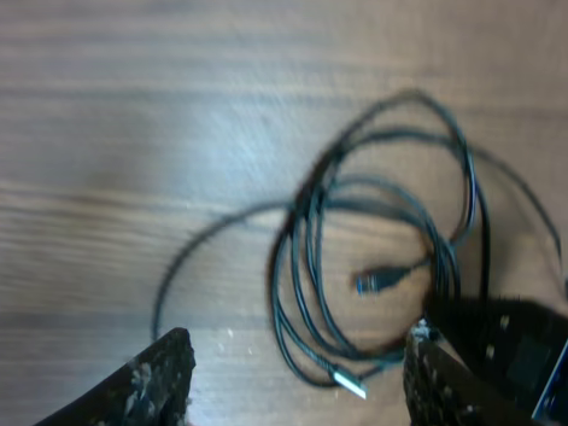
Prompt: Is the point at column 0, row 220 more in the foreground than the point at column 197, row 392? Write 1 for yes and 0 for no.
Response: 1

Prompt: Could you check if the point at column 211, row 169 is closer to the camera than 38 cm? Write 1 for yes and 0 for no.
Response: 1

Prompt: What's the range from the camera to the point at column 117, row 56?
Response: 22.8 cm

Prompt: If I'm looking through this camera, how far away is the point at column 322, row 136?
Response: 26.9 cm

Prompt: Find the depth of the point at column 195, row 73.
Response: 24.1 cm

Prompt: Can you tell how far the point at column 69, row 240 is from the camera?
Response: 22.9 cm

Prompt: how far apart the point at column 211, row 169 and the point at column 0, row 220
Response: 11.7 cm

